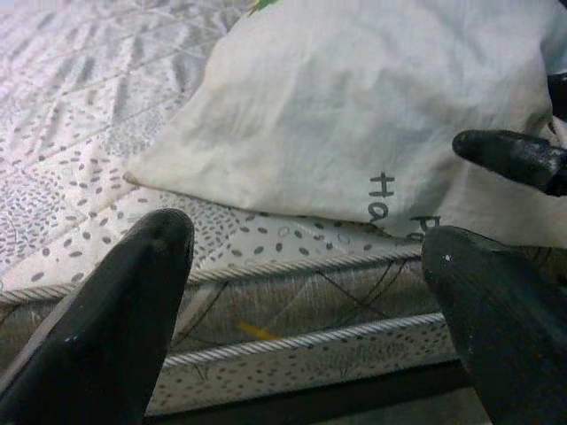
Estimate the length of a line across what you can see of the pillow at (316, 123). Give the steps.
Actual size ≈ 29.7 cm
Opposite edges: (170, 123), (548, 123)
Apparent size = 548 − 170 = 378 px
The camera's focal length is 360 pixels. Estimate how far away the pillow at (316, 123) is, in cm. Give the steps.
Depth = focal length × actual size ÷ apparent size = 360 × 29.7 ÷ 378 = 28.3 cm
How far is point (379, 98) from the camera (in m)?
0.25
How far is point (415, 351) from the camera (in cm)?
37.4
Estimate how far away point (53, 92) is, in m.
0.43
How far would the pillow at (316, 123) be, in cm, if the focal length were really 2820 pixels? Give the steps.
Depth = focal length × actual size ÷ apparent size = 2820 × 29.7 ÷ 378 = 221.6 cm
